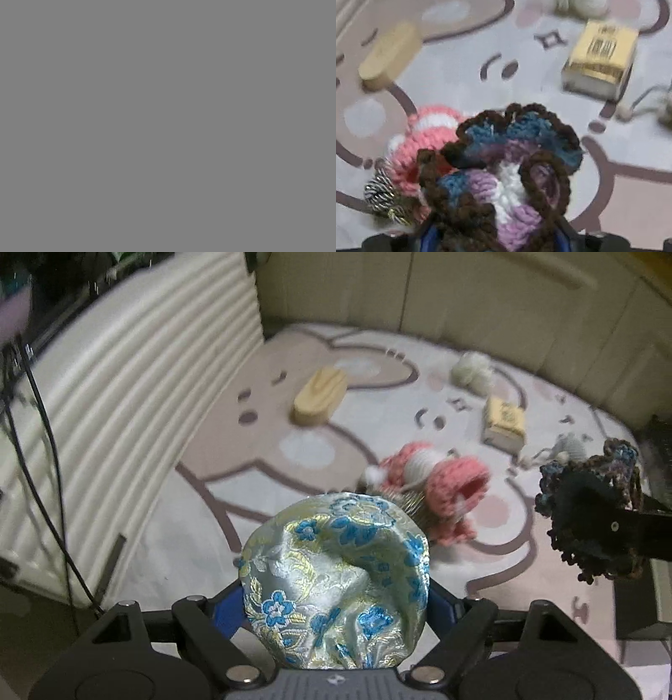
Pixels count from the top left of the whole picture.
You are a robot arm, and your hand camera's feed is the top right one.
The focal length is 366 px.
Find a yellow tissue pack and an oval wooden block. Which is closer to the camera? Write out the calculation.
Yellow tissue pack: pixel (601, 52), depth ≈ 31.0 cm
Oval wooden block: pixel (391, 57), depth ≈ 39.0 cm
Depths: 31.0 < 39.0
Closer to the camera: yellow tissue pack
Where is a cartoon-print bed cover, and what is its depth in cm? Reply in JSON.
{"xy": [662, 196], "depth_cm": 25.4}
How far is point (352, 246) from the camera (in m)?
0.296
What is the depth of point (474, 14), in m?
0.422
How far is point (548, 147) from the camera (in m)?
0.128
